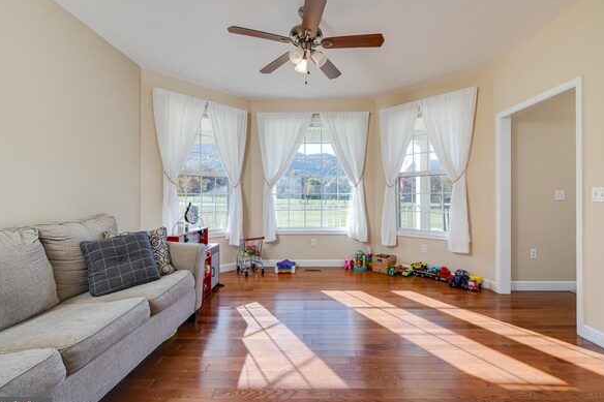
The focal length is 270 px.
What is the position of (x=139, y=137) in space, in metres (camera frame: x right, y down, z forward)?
(-2.02, -0.78, 3.43)

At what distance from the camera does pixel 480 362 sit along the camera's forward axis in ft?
5.98

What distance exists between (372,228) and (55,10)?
173 inches

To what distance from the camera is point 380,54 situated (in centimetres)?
298

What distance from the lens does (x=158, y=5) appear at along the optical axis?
2.32 meters

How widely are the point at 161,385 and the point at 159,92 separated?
3286 millimetres

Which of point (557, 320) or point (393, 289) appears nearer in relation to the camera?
point (557, 320)

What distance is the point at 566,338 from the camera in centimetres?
210

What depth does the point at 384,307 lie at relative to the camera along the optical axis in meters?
2.77

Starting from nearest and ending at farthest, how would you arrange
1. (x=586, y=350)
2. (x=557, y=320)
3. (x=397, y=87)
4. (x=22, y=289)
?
(x=22, y=289)
(x=586, y=350)
(x=557, y=320)
(x=397, y=87)

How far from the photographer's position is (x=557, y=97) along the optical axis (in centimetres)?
245

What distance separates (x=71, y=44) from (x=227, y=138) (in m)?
1.95

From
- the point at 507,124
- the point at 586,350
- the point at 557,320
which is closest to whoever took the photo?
the point at 586,350

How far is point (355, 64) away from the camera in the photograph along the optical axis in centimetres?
319

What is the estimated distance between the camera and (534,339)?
210cm

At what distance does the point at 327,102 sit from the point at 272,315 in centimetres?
333

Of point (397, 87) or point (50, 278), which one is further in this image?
point (397, 87)

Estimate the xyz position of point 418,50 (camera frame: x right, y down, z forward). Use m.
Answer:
(1.28, -1.65, 2.90)

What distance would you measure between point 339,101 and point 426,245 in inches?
104

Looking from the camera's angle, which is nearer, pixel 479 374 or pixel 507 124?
pixel 479 374

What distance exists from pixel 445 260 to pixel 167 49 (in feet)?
14.3

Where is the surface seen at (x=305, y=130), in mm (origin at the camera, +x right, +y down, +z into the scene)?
(69, -1143, 4387)

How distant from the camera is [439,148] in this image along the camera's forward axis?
3.66 m
